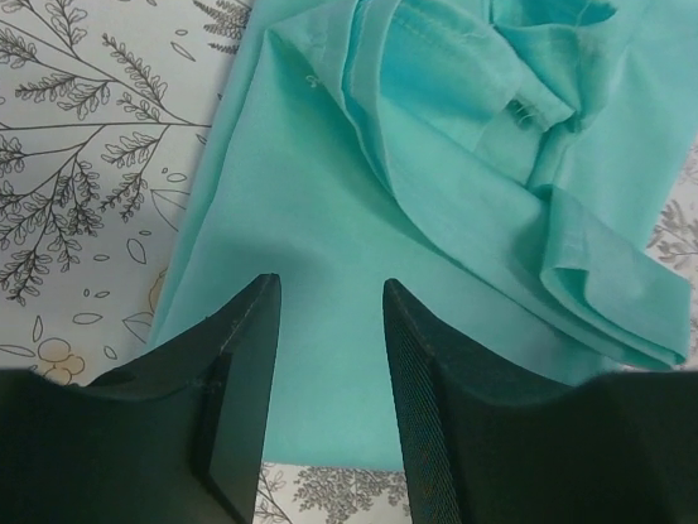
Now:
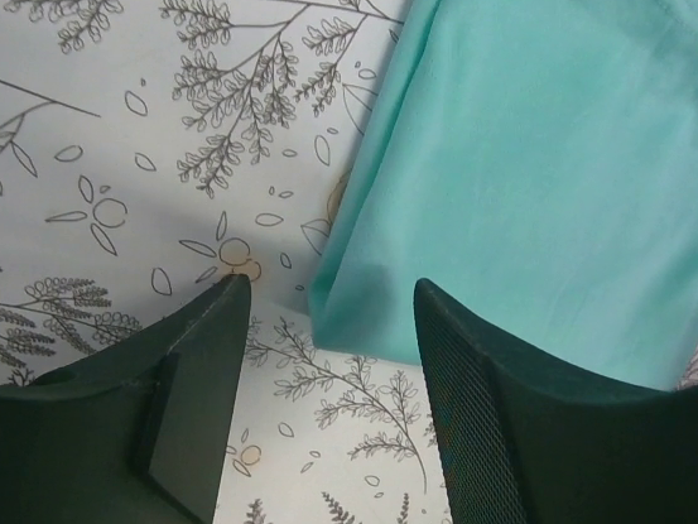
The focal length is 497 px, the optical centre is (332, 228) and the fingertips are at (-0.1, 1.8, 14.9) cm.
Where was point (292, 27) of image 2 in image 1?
[88, 147]
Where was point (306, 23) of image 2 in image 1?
[103, 141]
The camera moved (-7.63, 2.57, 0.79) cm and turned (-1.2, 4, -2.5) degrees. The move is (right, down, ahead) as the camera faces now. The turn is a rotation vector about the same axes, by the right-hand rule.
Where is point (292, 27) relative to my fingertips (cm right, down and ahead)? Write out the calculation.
Same point in image 1: (88, 147)
Lens distortion: small
Without the rotation = (88, 147) rotated by (1.2, -4, 2.5) degrees = (46, 121)
Shift in x = 46 - 292 = -246 px
Pixels from centre = 46 - 332 = -286 px
Depth = (focal length * move right - pixels from centre * move ahead) / shift = (497 * (-7.63) - (-286) * 0.79) / (-246) = (-3792.11 - (-225.94)) / (-246) = -3566.17 / (-246) = 14.5 cm
Right of the camera = (x - centre x) * depth / focal length = (292 - 332) * 14.5 / 497 = -1.2 cm
Down from the camera = (y - centre y) * depth / focal length = (27 - 228) * 14.5 / 497 = -5.9 cm
Offset = (right, down, depth) - fingertips = (-1.2, -5.9, 14.5) - (-0.1, 1.8, 14.9) = (-1.1, -7.7, -0.4) cm
Between the fingers? no
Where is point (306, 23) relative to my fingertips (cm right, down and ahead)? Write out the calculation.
Same point in image 1: (103, 141)
Lens distortion: small
Without the rotation = (103, 141) rotated by (1.2, -4, 2.5) degrees = (63, 116)
Shift in x = 63 - 306 = -243 px
Pixels from centre = 63 - 332 = -269 px
Depth = (focal length * move right - pixels from centre * move ahead) / shift = (497 * (-7.63) - (-269) * 0.79) / (-243) = (-3792.11 - (-212.51)) / (-243) = -3579.6 / (-243) = 14.7 cm
Right of the camera = (x - centre x) * depth / focal length = (306 - 332) * 14.7 / 497 = -0.8 cm
Down from the camera = (y - centre y) * depth / focal length = (23 - 228) * 14.7 / 497 = -6.1 cm
Offset = (right, down, depth) - fingertips = (-0.8, -6.1, 14.7) - (-0.1, 1.8, 14.9) = (-0.7, -7.9, -0.2) cm
Between the fingers? no
